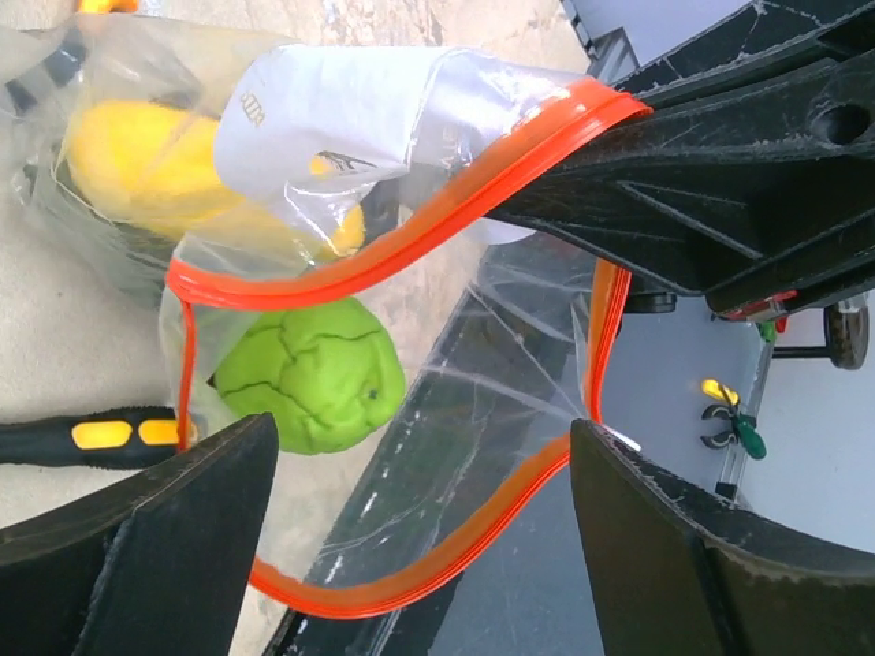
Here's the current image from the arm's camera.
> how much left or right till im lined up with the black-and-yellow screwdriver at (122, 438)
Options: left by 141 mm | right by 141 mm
left by 141 mm
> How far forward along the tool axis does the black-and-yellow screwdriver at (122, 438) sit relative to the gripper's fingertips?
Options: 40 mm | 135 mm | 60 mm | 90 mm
60 mm
